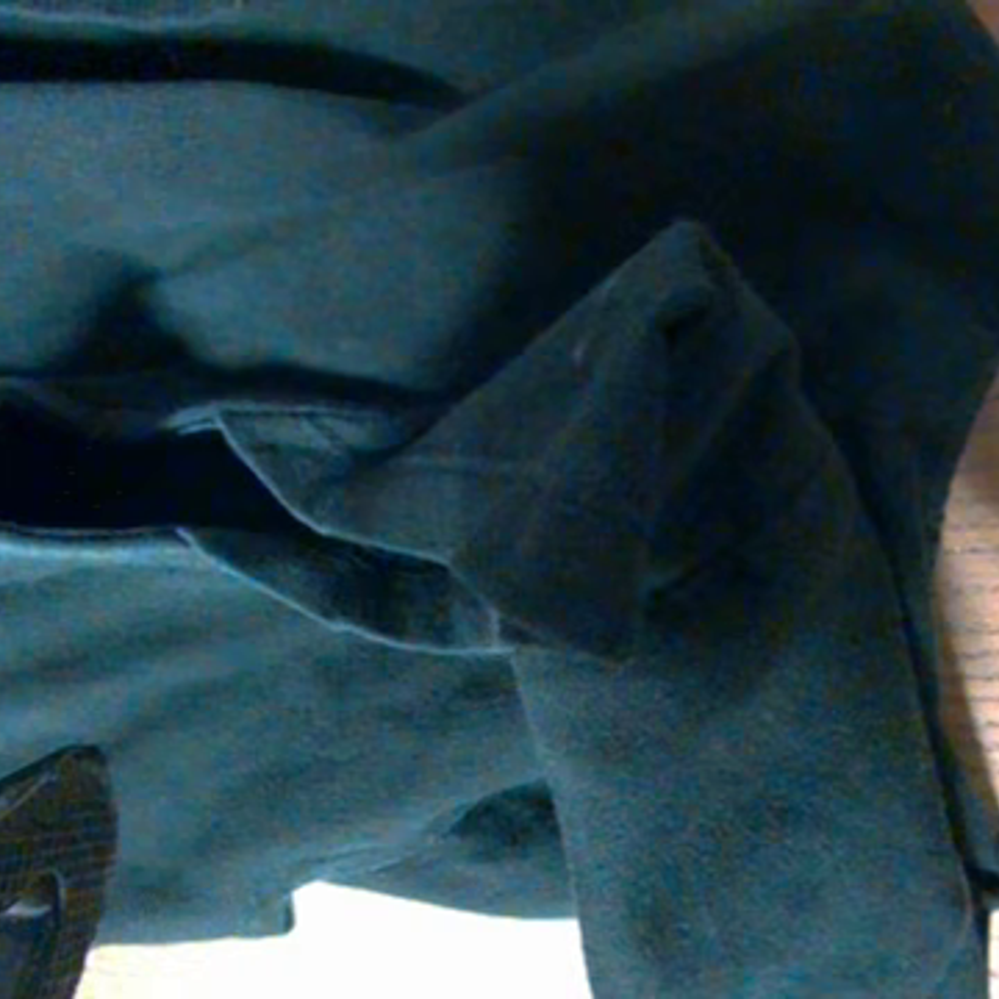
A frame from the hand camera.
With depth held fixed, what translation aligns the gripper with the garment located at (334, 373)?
3.7 cm left, 2.8 cm up
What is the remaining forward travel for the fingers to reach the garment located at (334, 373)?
7.0 cm
